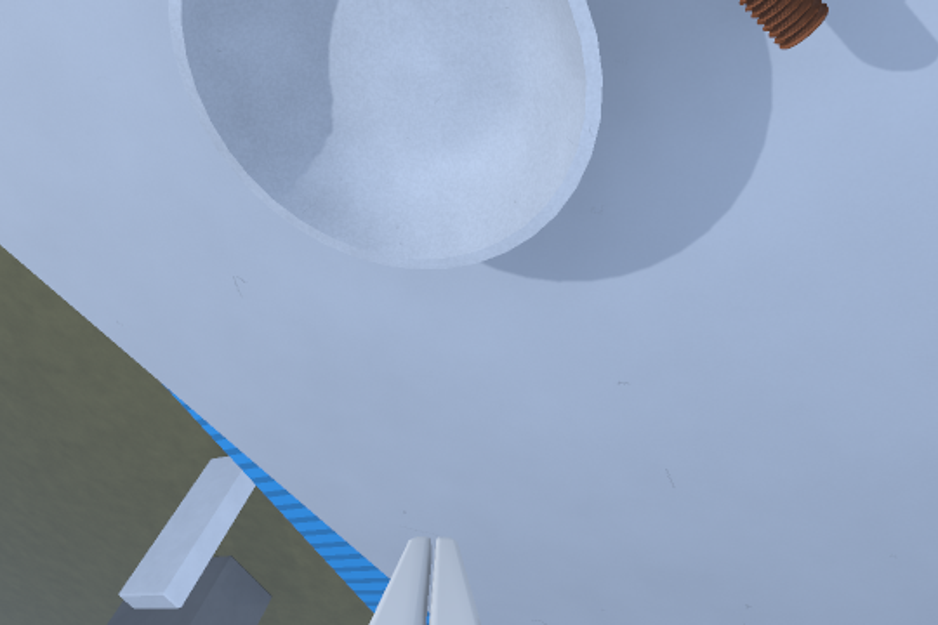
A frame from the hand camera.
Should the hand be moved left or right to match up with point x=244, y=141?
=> Left, no doubt.
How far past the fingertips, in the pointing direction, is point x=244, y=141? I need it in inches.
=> 3.4 inches more.
